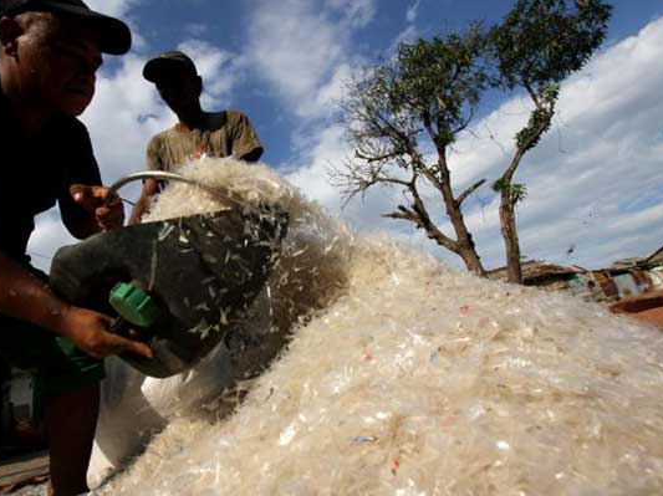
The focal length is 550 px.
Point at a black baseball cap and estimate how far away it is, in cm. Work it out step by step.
Pixel: (168, 66)
Endpoints: (143, 71), (192, 61)
Size in pixels = √((192 - 143)² + (71 - 61)²) = 50 px
Physical size ≈ 22.0 cm
Distance from the camera = focal length × physical size / size in pixels = 550 × 22.0 / 50 = 242.0 cm
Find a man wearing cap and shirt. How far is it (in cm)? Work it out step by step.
Pixel: (190, 124)
Endpoints: (183, 52), (193, 158)
Size in pixels = √((193 - 183)² + (158 - 52)²) = 106 px
Physical size ≈ 47.1 cm
Distance from the camera = focal length × physical size / size in pixels = 550 × 47.1 / 106 = 244.4 cm
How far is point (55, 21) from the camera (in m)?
1.11
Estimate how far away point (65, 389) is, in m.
1.17
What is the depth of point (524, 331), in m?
0.74
